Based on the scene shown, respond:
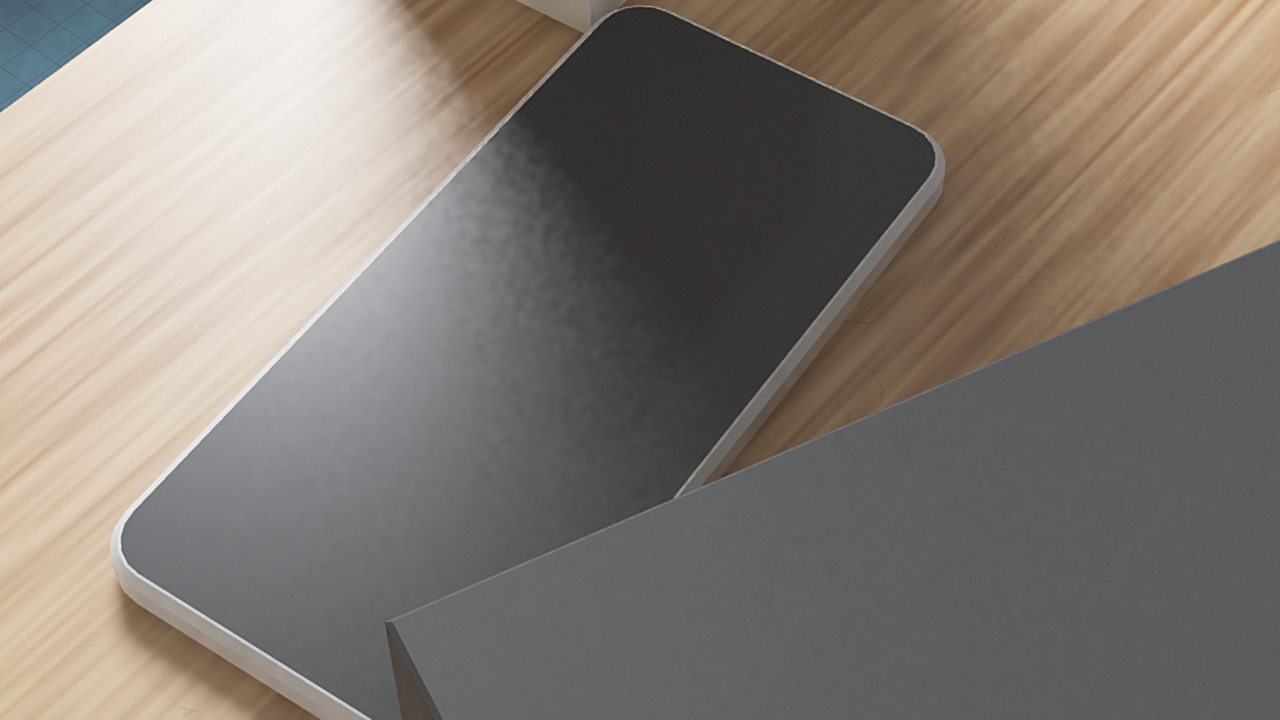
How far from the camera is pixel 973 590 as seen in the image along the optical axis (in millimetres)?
303

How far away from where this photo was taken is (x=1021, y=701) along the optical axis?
0.29 meters

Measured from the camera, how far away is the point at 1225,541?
307 millimetres

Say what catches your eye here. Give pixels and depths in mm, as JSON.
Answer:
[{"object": "phone", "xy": [531, 353], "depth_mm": 409}]

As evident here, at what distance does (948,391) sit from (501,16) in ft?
0.59

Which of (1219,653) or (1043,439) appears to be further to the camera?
(1043,439)

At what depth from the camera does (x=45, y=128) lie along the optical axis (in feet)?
1.49

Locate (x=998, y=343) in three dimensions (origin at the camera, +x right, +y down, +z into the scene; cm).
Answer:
(6.4, -0.3, 42.0)

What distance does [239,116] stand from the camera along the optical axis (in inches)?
17.88

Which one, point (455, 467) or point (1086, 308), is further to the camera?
point (1086, 308)

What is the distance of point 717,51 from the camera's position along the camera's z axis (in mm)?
453

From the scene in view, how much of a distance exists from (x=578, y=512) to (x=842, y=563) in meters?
0.09

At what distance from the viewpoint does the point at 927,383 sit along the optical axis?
1.360ft

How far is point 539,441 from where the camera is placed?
0.40 meters

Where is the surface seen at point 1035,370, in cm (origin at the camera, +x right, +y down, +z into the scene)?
(5.4, 0.1, 32.4)

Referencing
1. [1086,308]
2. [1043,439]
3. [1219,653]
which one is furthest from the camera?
[1086,308]

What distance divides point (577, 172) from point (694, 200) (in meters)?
0.02

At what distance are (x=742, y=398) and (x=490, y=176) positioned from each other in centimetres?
6.8
